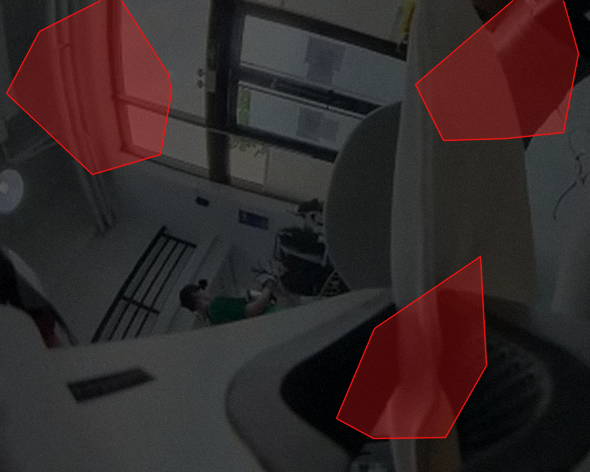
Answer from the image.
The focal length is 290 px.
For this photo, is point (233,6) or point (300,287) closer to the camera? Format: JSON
{"value": "point (233,6)"}
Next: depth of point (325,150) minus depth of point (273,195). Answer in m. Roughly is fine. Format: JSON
{"value_m": -0.7}
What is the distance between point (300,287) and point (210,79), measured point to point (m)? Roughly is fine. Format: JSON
{"value_m": 2.8}
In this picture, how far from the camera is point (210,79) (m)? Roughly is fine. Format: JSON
{"value_m": 3.2}
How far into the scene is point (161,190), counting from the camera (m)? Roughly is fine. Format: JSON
{"value_m": 4.4}
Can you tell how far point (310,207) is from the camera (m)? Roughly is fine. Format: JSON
{"value_m": 3.8}
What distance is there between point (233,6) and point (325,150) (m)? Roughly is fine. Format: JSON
{"value_m": 2.0}
